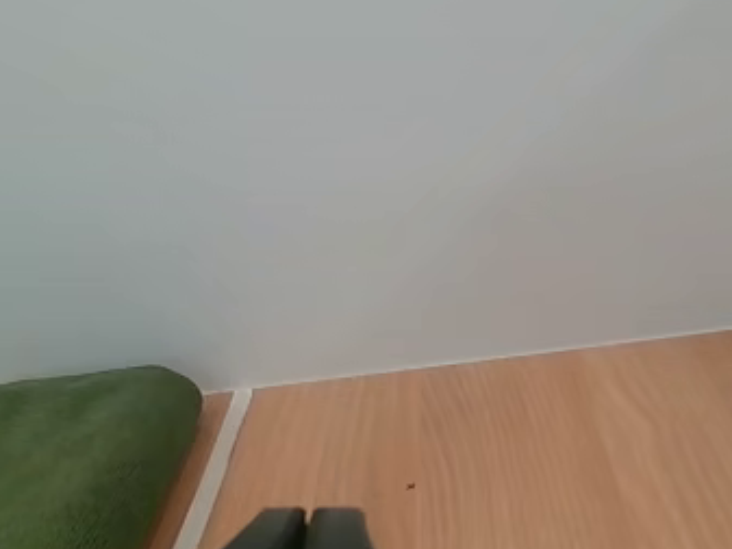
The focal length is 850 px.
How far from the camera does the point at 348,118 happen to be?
1.447ft

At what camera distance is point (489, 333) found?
0.487 meters

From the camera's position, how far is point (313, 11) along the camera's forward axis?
420 mm

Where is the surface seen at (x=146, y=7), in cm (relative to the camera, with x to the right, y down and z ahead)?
(-10.7, -13.0, 42.5)

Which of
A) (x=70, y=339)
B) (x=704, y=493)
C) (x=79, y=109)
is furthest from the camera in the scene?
(x=70, y=339)

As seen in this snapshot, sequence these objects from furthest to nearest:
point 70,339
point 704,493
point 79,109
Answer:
point 70,339, point 79,109, point 704,493

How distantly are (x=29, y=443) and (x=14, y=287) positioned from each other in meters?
0.112

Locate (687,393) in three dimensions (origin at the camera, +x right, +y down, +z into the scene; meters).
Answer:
(0.164, 0.061, 0.419)

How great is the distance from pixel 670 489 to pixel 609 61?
8.23 inches

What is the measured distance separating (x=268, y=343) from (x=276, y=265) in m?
0.051

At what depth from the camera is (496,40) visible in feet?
1.377

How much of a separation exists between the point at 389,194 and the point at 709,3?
182 millimetres

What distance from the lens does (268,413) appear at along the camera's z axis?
18.88 inches

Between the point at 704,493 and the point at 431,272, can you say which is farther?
the point at 431,272

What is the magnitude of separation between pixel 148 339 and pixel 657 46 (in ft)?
1.059

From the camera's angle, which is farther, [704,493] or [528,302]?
[528,302]

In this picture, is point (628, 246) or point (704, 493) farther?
point (628, 246)

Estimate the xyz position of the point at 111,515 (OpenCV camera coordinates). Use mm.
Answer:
(-112, 106, 368)

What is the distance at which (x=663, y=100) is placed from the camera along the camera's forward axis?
42.6cm

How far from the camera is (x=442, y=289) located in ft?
1.568

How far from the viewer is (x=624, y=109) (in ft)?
1.408

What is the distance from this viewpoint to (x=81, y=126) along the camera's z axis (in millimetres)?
453

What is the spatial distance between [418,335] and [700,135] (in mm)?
187
